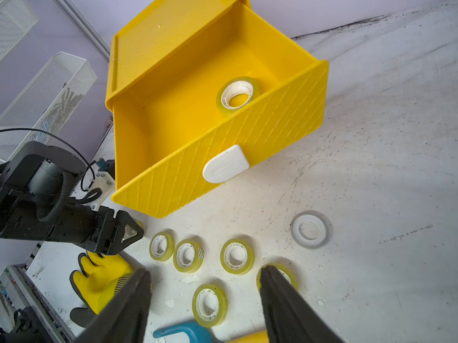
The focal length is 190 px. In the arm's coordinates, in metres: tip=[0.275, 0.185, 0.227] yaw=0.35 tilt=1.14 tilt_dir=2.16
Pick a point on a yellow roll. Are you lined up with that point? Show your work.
Yellow roll: pixel (209, 312)
Where the gripper would land if it went straight down: (278, 301)
Gap right in the picture: about -0.099 m
Gap up in the picture: about -0.011 m
Picture right, in the arm's axes = (cos(yaw), sin(yaw)) = (cos(0.35), sin(0.35)) = (0.939, 0.343)
Picture up, in the arm's axes = (-sin(yaw), cos(yaw)) = (-0.343, 0.939)
Move = gap right * picture right + gap up * picture up = -0.099 * (0.939, 0.343) + (-0.011) * (-0.343, 0.939) = (-0.089, -0.044) m
Target = tip + move = (0.275, 0.185) + (-0.089, -0.044) = (0.186, 0.141) m
Distance to move = sqrt((-0.089)^2 + (-0.044)^2) = 0.099 m
Lined up (within 0.02 m)? 0.099 >= 0.02, so no
